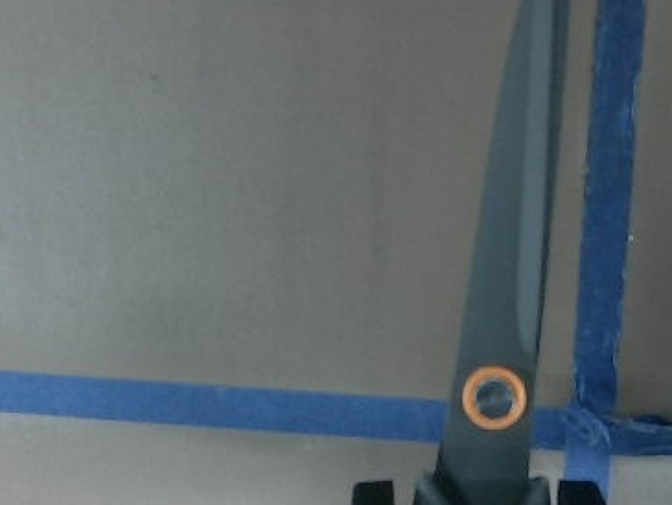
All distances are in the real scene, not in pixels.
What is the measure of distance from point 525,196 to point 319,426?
3.30 inches

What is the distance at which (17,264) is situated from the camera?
0.693 feet

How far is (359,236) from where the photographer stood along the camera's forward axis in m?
0.20

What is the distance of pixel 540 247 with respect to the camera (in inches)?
5.83

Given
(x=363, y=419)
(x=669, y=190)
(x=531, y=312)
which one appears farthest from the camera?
(x=363, y=419)

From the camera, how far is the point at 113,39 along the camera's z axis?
0.20 metres

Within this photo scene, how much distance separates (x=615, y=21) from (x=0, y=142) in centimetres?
14.4

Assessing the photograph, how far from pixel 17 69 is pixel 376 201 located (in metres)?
0.09

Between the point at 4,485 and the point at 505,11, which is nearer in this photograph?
the point at 505,11

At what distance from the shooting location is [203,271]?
0.665ft

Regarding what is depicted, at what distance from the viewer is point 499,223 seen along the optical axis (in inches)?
5.87

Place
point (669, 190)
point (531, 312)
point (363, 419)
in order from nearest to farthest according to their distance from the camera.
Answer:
point (531, 312)
point (669, 190)
point (363, 419)

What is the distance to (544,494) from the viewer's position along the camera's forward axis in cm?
14.6

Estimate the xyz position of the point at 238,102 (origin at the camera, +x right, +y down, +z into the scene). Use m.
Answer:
(-0.022, -0.034, 0.196)

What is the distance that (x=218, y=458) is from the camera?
209mm

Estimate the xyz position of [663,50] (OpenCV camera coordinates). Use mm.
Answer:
(70, -43, 176)

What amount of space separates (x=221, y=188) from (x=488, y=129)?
0.06 m

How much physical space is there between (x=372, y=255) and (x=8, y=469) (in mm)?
106

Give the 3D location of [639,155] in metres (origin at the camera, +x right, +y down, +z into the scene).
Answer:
(0.066, -0.021, 0.180)

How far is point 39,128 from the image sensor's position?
20.5cm

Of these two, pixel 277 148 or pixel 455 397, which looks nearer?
pixel 455 397

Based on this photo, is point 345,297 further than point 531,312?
Yes

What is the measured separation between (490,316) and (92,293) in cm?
10.3
